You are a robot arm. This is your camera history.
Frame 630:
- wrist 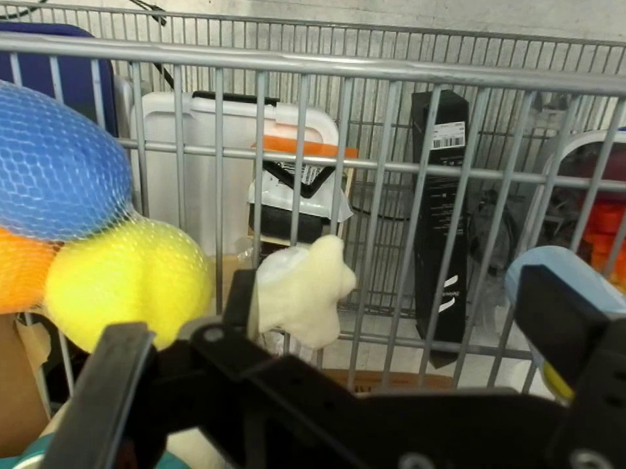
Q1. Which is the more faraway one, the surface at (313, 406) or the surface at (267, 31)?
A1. The surface at (267, 31)

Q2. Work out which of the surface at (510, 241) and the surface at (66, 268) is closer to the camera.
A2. The surface at (66, 268)

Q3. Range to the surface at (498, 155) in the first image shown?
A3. 35 inches

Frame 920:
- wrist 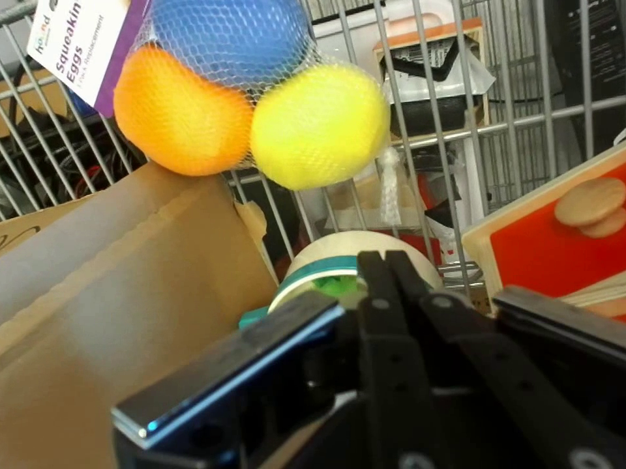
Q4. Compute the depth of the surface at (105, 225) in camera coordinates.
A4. 11 inches

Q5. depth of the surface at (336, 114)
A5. 10 inches

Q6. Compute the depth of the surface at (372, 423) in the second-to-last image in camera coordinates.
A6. 3 inches

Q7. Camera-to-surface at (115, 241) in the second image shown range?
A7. 11 inches

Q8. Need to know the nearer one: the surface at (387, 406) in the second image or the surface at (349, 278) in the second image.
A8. The surface at (387, 406) in the second image

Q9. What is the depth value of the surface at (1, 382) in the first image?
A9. 12 inches

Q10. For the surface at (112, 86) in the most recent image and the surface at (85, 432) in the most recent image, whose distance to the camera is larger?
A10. The surface at (112, 86) in the most recent image

